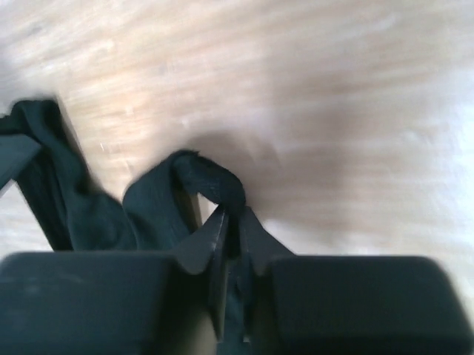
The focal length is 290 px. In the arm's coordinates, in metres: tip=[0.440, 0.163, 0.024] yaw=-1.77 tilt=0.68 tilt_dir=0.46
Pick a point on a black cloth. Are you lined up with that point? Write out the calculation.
Black cloth: at (79, 217)
Spot straight below the gripper: (239, 205)
Error right in the picture ≈ -0.120 m
Error up in the picture ≈ -0.030 m
Picture right, in the arm's axes = (cos(yaw), sin(yaw)) = (cos(-1.77), sin(-1.77)) = (-0.198, -0.980)
Picture up, in the arm's axes = (-sin(yaw), cos(yaw)) = (0.980, -0.198)
Move = error right × picture right + error up × picture up = -0.120 × (-0.198, -0.980) + (-0.030) × (0.980, -0.198) = (-0.006, 0.124) m
Target = tip + move = (0.440, 0.163) + (-0.006, 0.124) = (0.434, 0.287) m
Length of the move = √((-0.006)² + 0.124²) = 0.124 m
Lined up (within 0.02 m)? 0.124 ≥ 0.02, so no
